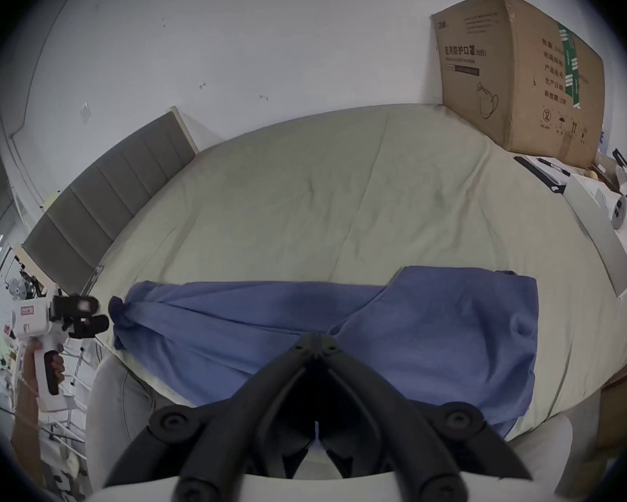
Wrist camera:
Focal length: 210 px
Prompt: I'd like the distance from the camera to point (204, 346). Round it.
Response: 21 centimetres

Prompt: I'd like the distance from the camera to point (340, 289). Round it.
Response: 23 centimetres

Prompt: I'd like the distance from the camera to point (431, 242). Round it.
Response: 25 centimetres

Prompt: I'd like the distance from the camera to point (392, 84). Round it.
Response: 75 centimetres

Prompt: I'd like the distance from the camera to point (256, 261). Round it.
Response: 31 centimetres

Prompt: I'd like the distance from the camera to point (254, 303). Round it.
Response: 24 centimetres

